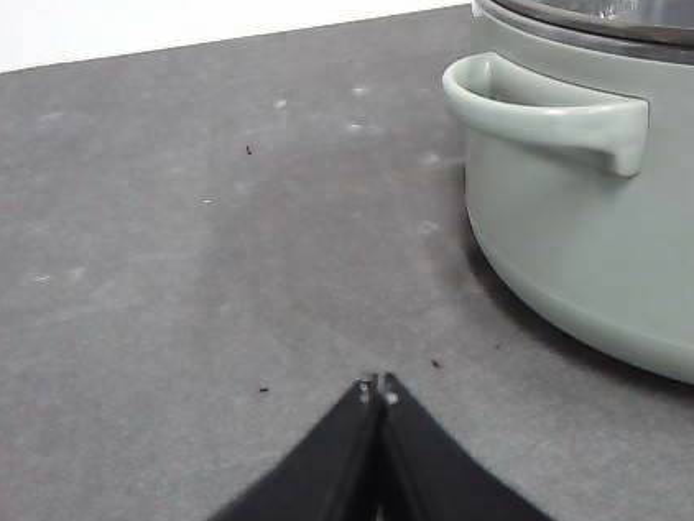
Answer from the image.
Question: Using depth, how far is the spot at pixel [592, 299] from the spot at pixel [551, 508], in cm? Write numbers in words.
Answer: seven centimetres

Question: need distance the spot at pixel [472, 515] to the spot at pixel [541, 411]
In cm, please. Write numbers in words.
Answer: twenty-one centimetres

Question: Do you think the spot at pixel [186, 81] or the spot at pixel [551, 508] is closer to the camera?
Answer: the spot at pixel [551, 508]

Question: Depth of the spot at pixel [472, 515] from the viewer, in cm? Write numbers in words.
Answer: eight centimetres

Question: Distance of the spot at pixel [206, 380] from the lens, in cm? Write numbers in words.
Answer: thirty-two centimetres

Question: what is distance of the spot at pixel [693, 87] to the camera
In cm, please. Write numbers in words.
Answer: twenty-one centimetres

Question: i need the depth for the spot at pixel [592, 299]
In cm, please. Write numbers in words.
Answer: twenty-six centimetres

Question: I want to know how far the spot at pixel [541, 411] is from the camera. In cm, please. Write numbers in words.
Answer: twenty-eight centimetres

